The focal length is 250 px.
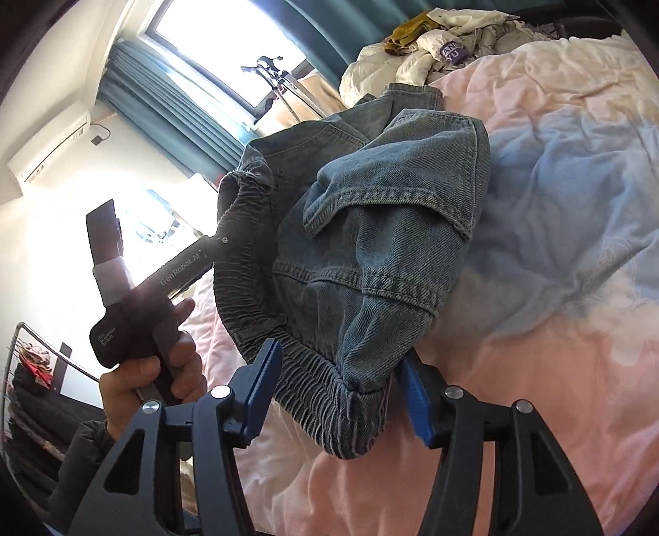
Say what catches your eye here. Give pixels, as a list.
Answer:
- air conditioner (45, 149)

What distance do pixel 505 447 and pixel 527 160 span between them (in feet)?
0.782

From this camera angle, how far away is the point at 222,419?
0.220 ft

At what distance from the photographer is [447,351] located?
15.0cm

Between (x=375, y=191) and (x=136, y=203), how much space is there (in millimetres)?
1938

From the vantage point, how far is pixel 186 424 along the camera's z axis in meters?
0.063

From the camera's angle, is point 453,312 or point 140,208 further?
point 140,208

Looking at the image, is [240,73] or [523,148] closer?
[523,148]

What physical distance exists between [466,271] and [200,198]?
1390 mm

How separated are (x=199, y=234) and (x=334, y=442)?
127.7cm

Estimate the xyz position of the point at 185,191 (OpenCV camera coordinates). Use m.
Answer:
(-0.789, -0.454, 1.115)

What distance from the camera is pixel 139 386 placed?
133mm

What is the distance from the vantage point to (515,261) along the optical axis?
14.7cm

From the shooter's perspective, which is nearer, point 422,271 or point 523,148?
point 422,271

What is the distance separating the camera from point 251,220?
0.705ft

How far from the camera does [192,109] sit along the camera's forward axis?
124.2cm

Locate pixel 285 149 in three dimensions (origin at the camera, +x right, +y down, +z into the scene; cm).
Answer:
(-6.4, -16.4, 29.2)

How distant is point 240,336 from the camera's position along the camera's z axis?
0.190 metres
